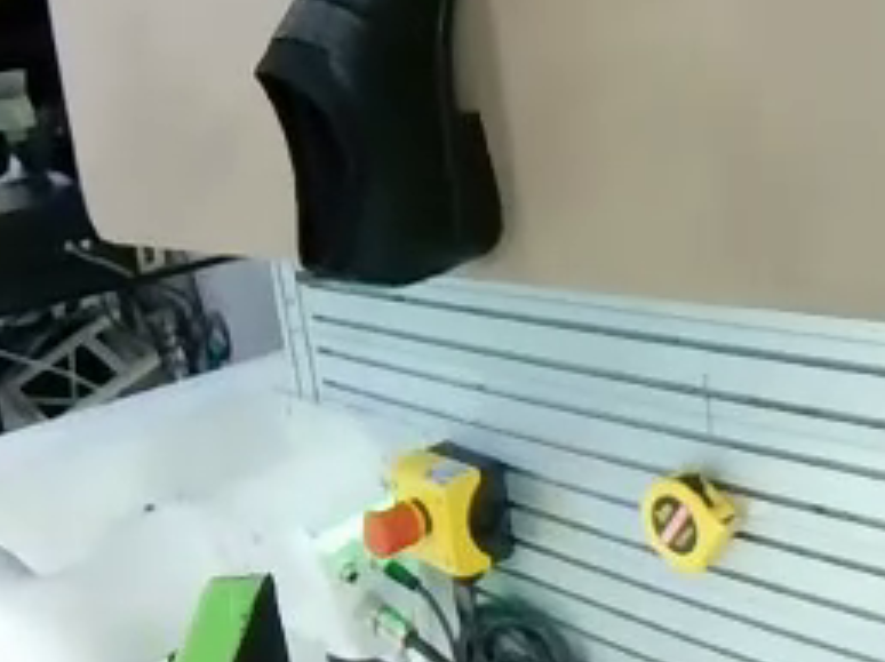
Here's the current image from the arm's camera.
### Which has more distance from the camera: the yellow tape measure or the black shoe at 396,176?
yellow tape measure

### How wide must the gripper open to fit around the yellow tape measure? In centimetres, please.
6

